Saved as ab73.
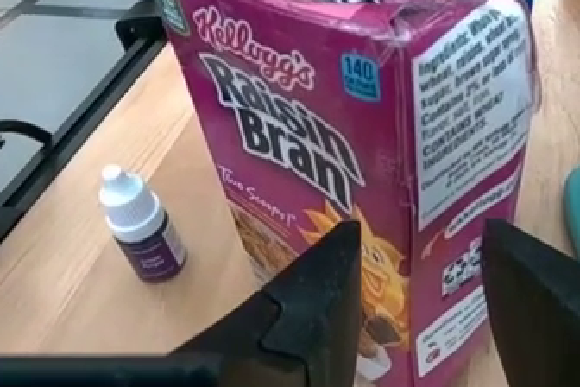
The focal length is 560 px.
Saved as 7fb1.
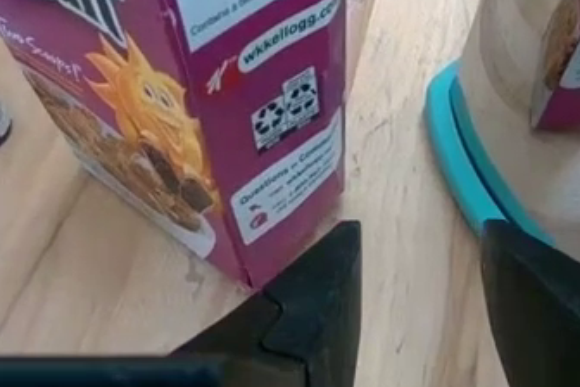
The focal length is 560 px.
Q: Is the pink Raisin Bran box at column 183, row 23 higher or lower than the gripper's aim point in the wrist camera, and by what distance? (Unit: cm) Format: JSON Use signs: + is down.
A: {"down_cm": -4.4}
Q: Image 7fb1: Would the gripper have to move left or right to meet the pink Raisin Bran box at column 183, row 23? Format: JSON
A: {"value": "left"}
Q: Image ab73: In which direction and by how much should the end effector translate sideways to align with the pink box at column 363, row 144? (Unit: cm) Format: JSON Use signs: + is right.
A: {"right_cm": -1.1}
